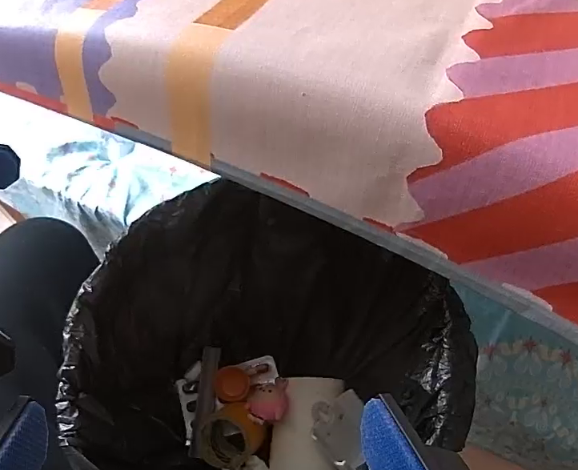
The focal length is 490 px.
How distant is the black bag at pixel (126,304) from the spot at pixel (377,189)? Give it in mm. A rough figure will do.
196
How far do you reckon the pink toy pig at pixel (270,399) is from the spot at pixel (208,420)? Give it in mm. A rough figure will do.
58
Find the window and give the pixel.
Window not found.
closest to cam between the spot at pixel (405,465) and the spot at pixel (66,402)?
spot at pixel (405,465)
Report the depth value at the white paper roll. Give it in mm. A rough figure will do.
357
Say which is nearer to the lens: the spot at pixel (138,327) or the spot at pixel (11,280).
spot at pixel (138,327)
